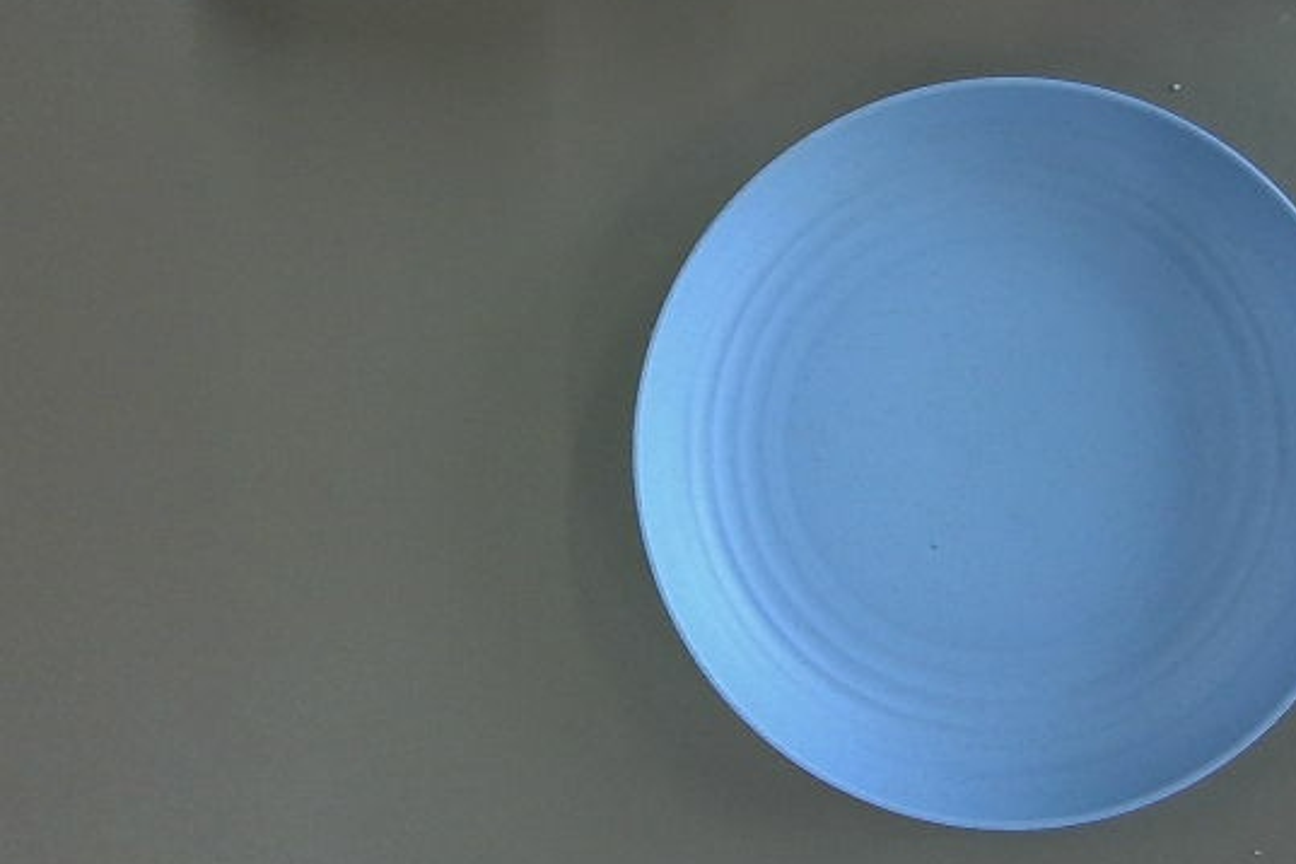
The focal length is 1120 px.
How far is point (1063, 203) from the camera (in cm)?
35.9
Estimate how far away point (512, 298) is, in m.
0.372
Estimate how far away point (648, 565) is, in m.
0.369
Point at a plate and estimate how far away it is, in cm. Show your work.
Position in the image: (1010, 445)
Endpoints: (1011, 80), (1011, 826)
Size in the image = 826 - 80 = 746 px
Actual size ≈ 22.8 cm
Depth = focal length * actual size / size in the image = 1120 * 22.8 / 746 = 34.2 cm
